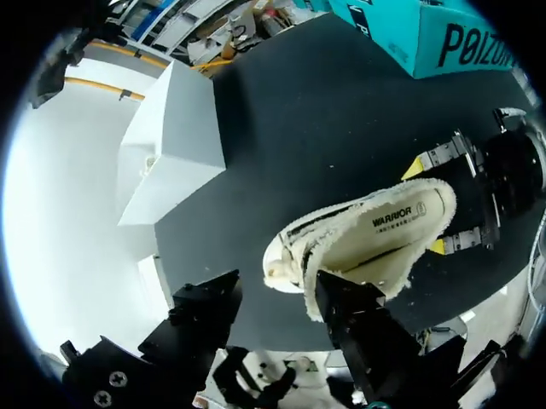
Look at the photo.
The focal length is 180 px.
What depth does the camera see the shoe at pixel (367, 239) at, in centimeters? About 19.8 cm
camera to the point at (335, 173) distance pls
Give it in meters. About 0.240 m
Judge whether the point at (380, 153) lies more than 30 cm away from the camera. No
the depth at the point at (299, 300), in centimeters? About 26.2 cm
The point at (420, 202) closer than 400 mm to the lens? Yes
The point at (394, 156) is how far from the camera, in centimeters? About 19.9 cm
